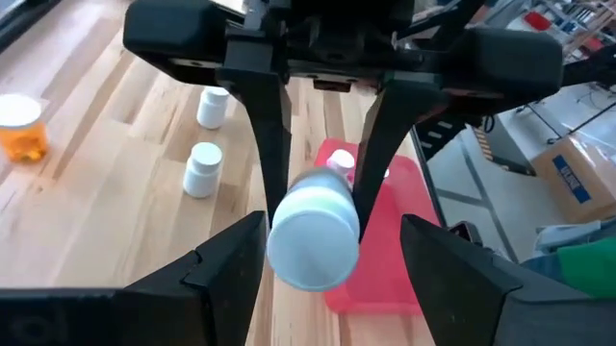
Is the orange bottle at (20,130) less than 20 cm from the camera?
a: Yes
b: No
b
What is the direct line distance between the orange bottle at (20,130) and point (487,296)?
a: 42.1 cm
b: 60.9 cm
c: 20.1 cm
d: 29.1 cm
a
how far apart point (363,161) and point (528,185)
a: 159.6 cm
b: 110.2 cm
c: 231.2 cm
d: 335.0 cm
d
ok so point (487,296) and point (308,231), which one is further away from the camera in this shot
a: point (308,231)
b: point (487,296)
a
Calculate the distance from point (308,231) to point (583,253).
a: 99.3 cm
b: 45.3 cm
a
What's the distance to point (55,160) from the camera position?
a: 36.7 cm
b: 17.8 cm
a
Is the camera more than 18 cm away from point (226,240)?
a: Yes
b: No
b
